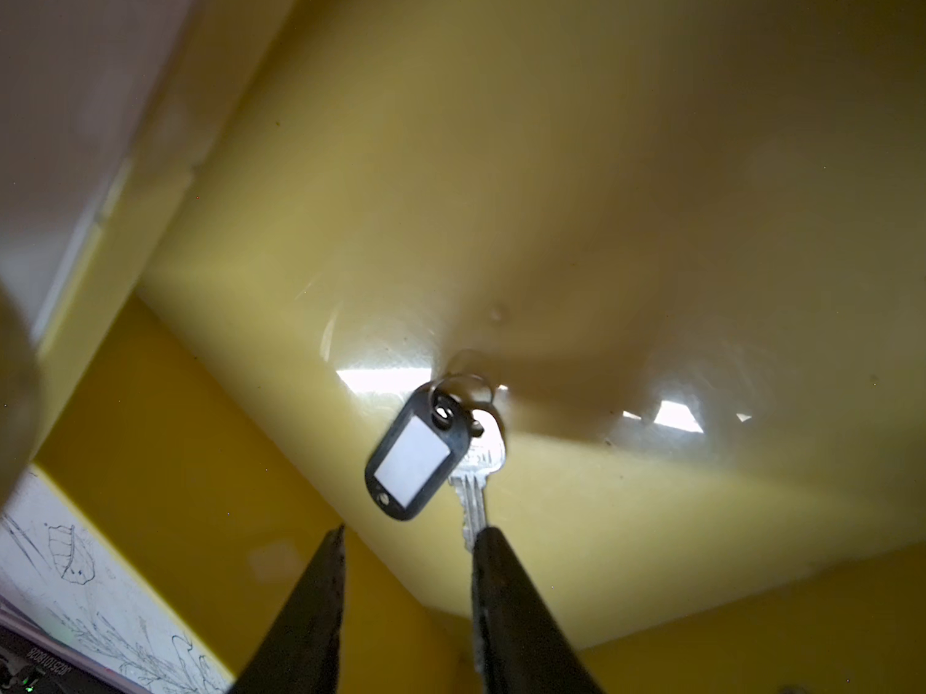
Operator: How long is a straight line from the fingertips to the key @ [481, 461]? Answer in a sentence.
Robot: The key @ [481, 461] is located 3.8 cm from the end effector's fingertips.
